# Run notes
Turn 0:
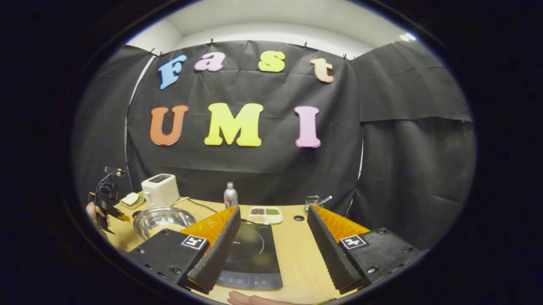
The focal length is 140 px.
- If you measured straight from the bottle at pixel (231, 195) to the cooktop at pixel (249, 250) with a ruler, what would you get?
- roughly 291 mm
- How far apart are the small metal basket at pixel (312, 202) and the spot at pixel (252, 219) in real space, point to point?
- roughly 309 mm
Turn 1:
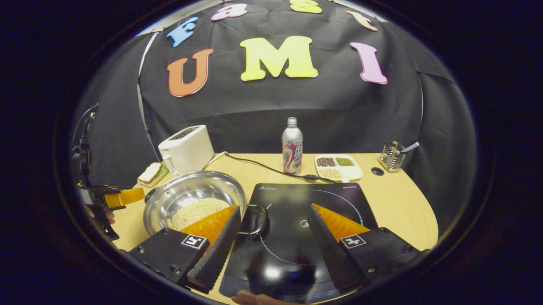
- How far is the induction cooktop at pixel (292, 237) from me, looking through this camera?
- roughly 196 mm
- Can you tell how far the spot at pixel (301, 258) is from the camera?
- roughly 155 mm
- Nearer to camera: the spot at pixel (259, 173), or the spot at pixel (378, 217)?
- the spot at pixel (378, 217)
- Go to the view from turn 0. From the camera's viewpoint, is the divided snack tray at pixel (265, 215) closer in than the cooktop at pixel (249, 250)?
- no
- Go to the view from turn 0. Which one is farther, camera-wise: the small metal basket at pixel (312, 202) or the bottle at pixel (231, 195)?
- the small metal basket
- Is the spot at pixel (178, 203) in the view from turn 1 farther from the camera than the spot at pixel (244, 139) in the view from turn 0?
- no
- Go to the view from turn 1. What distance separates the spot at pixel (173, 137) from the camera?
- roughly 423 mm
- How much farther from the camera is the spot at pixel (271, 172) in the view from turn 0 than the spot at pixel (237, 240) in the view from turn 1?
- 656 mm
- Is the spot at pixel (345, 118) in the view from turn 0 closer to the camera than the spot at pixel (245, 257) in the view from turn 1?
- no
